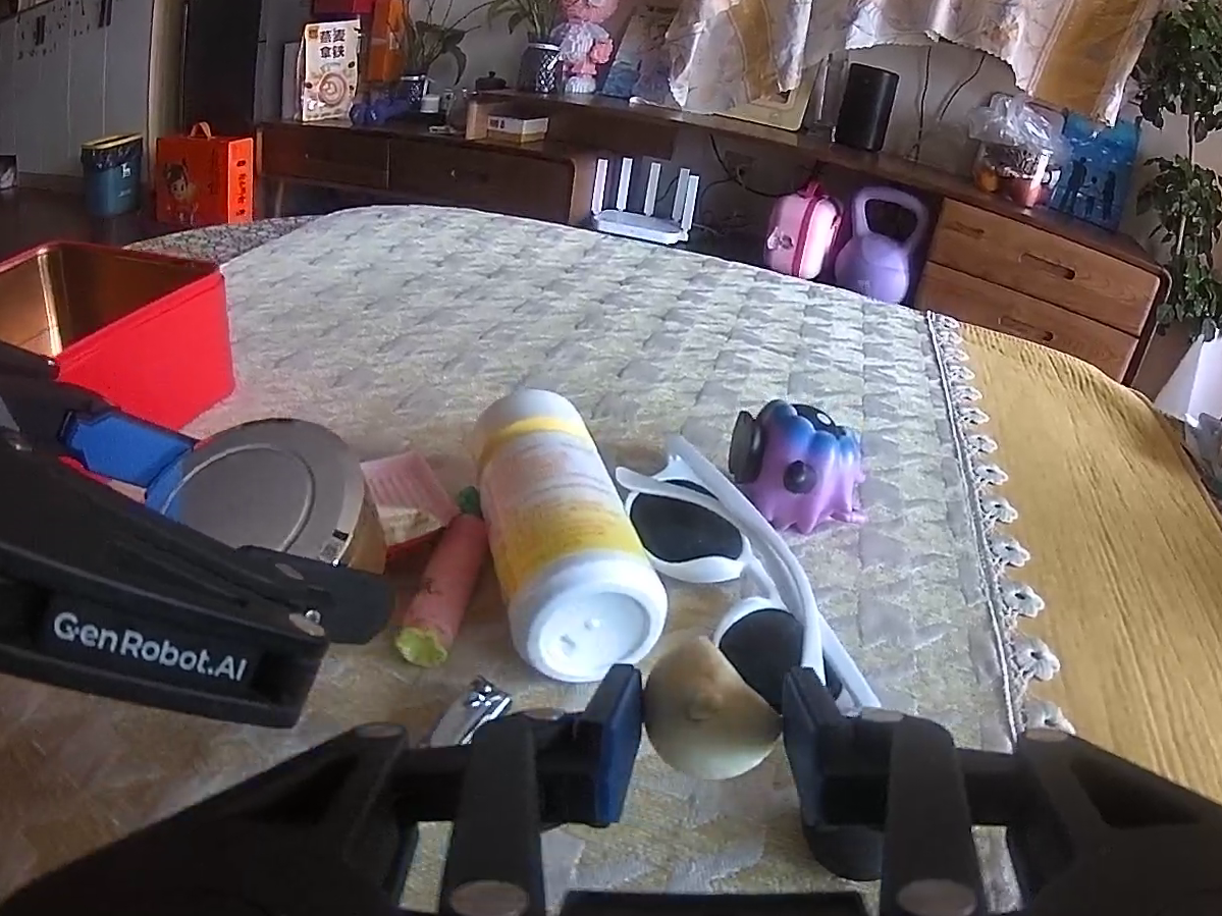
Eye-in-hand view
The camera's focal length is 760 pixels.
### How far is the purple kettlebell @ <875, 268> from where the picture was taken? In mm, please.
1547 millimetres.

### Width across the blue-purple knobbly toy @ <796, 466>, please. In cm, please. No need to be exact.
5 centimetres.

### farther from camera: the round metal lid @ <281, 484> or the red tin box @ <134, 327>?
The red tin box.

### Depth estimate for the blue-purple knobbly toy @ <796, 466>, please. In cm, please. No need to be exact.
27 centimetres.

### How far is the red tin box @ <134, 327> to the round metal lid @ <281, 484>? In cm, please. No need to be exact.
16 centimetres.

